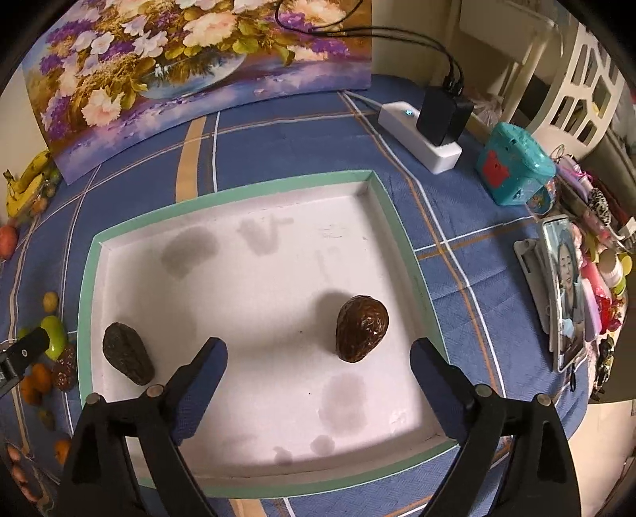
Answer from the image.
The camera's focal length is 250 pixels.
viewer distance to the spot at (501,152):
7.7 in
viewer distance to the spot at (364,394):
6.1 in
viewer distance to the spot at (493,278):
7.6 in
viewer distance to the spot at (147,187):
9.0 in
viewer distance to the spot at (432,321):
6.0 in
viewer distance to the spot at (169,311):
6.9 in
